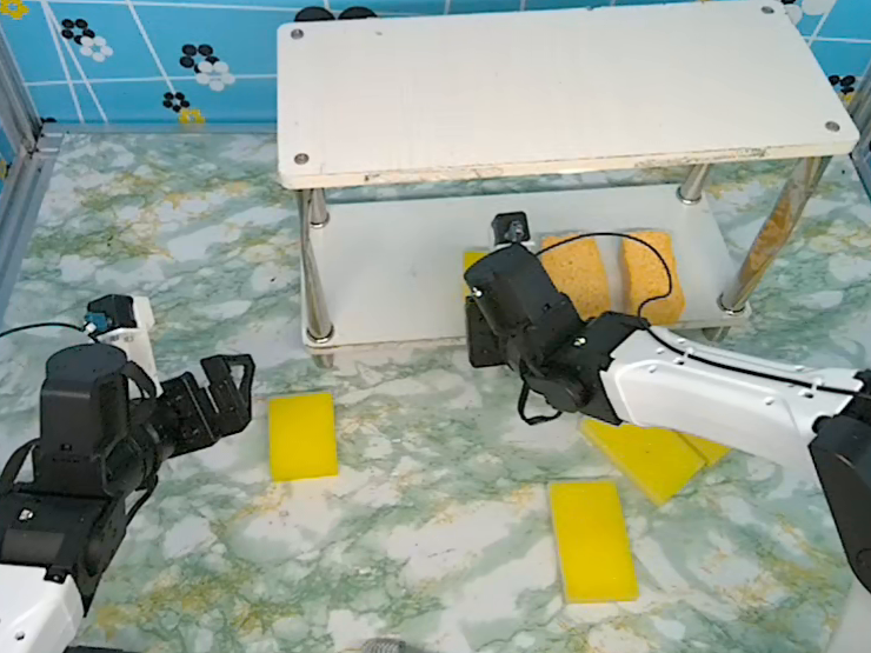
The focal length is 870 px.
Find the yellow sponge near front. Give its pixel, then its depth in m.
(590, 519), 0.895 m
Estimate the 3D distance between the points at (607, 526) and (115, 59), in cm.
85.5
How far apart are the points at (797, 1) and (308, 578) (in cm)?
90.9
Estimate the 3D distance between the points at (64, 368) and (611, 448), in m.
0.571
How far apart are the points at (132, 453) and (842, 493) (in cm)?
48.5
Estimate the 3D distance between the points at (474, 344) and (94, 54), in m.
0.679
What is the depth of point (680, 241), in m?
1.030
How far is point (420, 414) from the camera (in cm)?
95.6
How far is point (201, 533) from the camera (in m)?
0.880
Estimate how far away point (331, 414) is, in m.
0.943
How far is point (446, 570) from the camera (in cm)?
85.4
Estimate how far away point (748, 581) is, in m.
0.839
